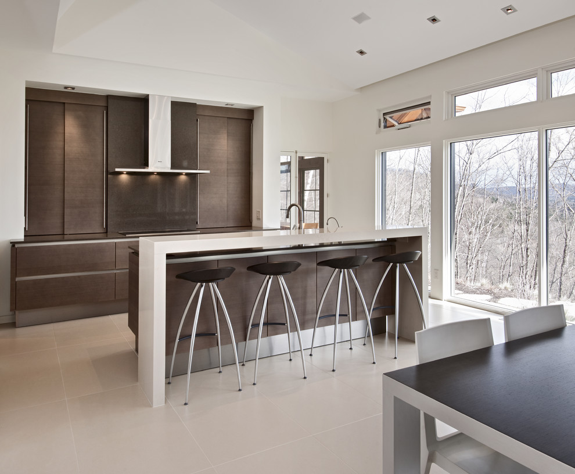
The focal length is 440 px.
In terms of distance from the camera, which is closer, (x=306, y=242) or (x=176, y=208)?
(x=306, y=242)

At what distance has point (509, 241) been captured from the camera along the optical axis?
16.6 ft

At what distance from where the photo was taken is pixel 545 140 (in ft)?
15.3

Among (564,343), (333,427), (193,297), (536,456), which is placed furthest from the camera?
(193,297)

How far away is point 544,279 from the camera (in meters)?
4.69

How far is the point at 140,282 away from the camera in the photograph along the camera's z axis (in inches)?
125

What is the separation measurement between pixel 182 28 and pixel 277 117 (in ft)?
6.05

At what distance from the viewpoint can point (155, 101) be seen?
5570mm

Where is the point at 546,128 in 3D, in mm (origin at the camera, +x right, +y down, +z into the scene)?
(2694, -1134, 4594)

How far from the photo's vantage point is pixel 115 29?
502 cm

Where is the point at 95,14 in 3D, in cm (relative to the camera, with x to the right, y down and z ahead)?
(-213, -248, 491)

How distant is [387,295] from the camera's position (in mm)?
4387

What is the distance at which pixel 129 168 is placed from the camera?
5.61 meters

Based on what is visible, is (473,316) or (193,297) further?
(473,316)

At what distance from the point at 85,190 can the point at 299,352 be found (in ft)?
11.3

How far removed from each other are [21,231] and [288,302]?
10.6ft

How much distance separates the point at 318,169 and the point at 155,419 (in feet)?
18.4

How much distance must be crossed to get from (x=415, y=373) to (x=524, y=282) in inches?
163

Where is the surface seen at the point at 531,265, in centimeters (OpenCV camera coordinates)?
(267, 31, 484)

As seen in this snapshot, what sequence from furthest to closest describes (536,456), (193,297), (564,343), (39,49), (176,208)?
(176,208) > (39,49) > (193,297) > (564,343) > (536,456)

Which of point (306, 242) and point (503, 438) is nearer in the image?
point (503, 438)

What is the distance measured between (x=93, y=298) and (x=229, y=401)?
2.72 metres

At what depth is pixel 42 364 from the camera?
3.63m
